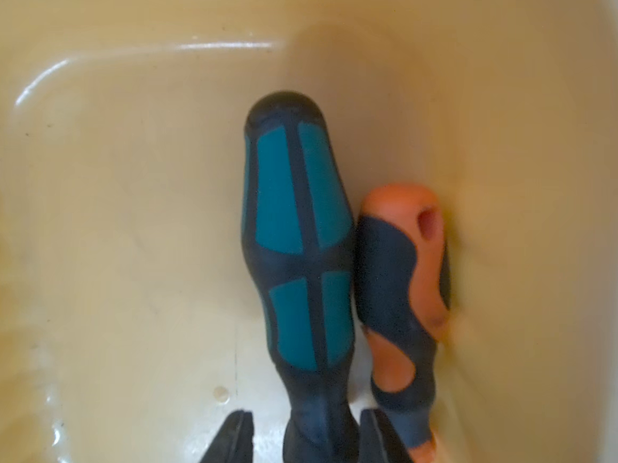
the teal-and-black screwdriver near <299, 261> depth along approach from the jaw tips: 0.6 centimeters
the teal-and-black screwdriver near <299, 261> lateral offset from the jaws: left 0.2 centimeters
